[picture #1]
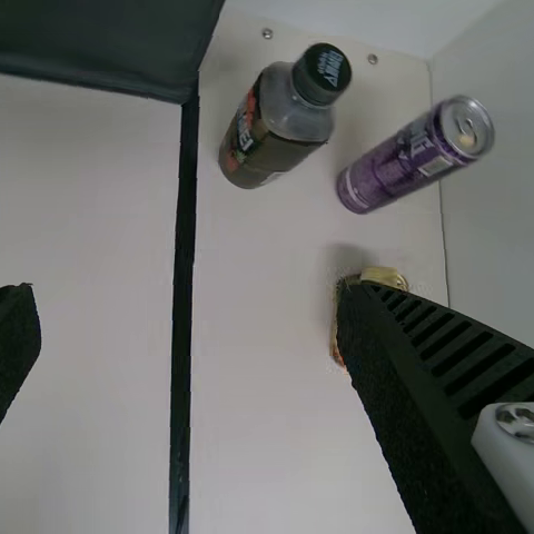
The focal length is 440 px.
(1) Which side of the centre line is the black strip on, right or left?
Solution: left
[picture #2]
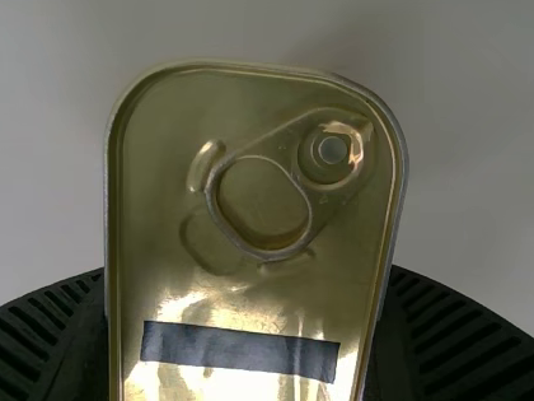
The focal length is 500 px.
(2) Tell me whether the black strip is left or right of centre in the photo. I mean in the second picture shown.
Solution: left
